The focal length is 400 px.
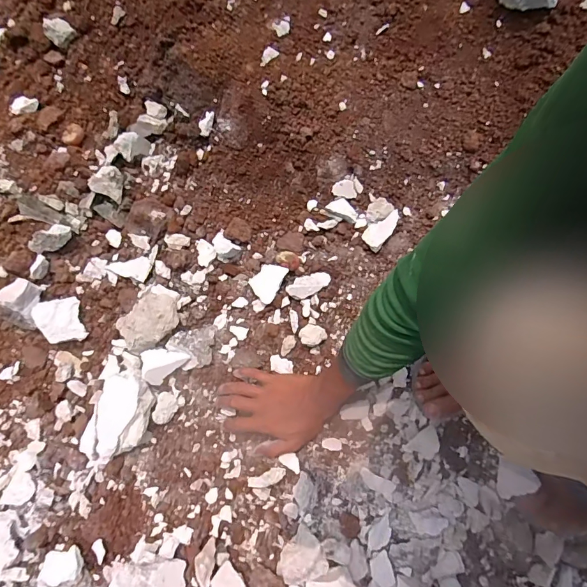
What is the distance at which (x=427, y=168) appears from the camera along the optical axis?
0.692 meters

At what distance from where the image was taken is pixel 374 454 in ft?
2.041

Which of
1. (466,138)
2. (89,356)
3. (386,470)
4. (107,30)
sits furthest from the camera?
(107,30)

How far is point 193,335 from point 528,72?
0.719m

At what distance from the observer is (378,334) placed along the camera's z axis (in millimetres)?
442

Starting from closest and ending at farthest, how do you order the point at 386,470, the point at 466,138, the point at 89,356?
the point at 386,470
the point at 466,138
the point at 89,356

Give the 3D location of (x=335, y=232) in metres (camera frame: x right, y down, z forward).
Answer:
(0.076, -0.108, 0.705)

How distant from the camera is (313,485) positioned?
0.617m

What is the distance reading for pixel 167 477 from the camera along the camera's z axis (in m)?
0.646

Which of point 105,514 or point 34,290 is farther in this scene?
point 34,290

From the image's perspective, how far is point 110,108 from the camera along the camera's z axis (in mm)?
841

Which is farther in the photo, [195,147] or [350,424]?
[195,147]

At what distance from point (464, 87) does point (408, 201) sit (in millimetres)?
221

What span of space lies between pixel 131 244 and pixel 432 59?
0.646 meters

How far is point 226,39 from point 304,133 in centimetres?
23.9

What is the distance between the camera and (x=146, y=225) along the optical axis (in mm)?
746

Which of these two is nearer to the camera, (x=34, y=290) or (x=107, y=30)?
(x=34, y=290)

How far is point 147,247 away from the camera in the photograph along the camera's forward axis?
753mm

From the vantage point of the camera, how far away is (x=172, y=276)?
0.733m

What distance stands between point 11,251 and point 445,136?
0.825 metres

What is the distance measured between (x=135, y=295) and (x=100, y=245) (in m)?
0.132

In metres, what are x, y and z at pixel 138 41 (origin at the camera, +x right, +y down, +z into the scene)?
(-0.315, -0.515, 0.825)

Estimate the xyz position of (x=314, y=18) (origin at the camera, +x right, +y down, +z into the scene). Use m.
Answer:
(0.041, -0.519, 0.747)
